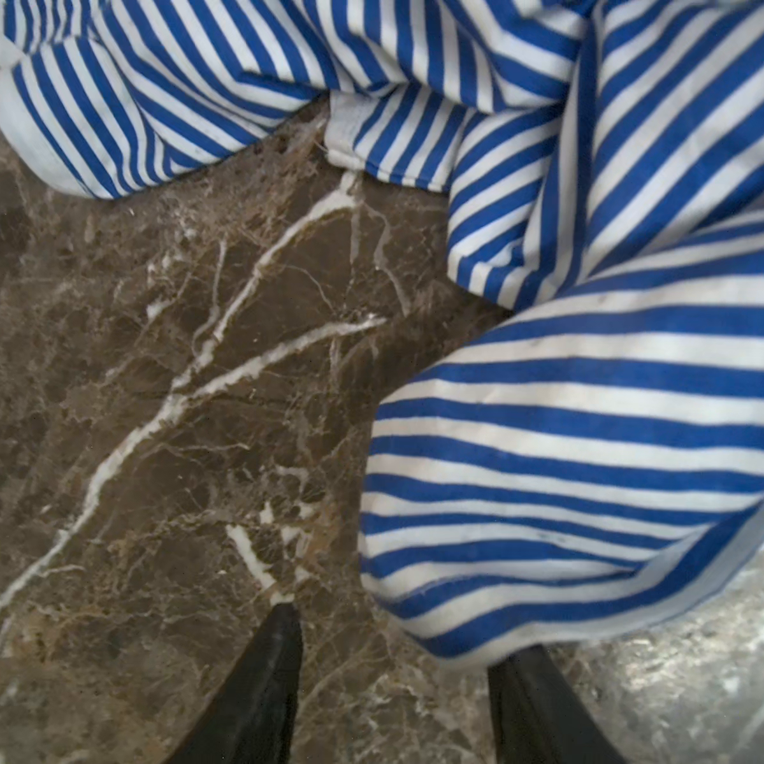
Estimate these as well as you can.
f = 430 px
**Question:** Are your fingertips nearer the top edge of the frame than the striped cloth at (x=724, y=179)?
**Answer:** no

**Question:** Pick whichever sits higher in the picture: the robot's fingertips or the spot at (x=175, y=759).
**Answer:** the robot's fingertips

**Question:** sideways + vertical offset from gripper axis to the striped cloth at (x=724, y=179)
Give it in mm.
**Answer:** 58 to the right, 84 up

